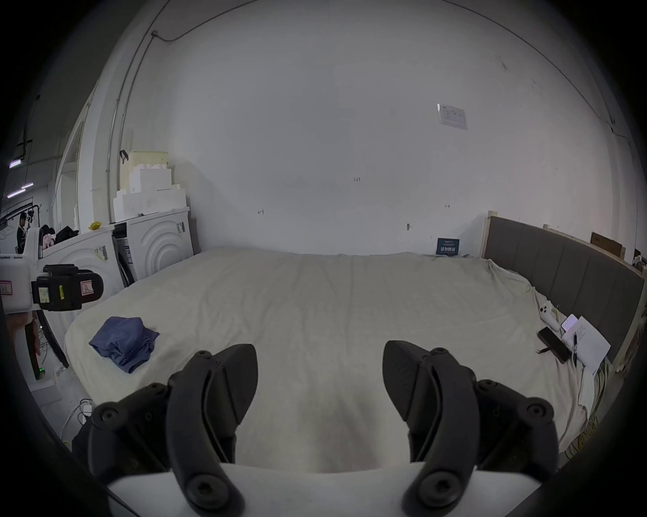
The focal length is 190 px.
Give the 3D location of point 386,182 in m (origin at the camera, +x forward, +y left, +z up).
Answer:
(1.080, -0.385, 0.472)

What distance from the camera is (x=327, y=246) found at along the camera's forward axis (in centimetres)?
125.1

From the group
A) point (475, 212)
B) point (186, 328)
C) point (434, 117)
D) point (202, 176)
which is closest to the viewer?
point (186, 328)

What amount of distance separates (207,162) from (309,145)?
2.670ft

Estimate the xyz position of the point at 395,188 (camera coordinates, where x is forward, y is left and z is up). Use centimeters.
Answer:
(108.2, -44.5, 43.3)

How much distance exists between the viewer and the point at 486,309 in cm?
50.0

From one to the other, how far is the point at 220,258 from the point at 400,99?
1523mm

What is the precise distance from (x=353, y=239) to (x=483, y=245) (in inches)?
36.79

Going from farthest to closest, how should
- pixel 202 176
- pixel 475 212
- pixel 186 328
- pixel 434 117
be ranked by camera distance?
pixel 202 176 → pixel 475 212 → pixel 434 117 → pixel 186 328

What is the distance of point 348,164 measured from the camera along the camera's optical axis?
1.08m

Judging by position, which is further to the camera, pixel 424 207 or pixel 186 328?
pixel 424 207

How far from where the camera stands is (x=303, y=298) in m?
0.65

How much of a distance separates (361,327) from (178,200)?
150.5 cm

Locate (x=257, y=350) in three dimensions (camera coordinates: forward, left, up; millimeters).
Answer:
(415, 160, -221)

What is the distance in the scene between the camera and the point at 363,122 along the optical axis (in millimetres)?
975

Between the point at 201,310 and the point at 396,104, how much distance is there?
4.889ft

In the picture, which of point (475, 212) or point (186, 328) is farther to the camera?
point (475, 212)

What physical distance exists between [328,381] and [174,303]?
0.62 m

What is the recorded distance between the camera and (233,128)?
42.19 inches

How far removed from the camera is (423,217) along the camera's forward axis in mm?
1108

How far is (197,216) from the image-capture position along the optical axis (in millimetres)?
1334

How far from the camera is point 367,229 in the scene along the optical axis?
118.4cm

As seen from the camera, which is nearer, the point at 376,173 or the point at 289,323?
the point at 289,323
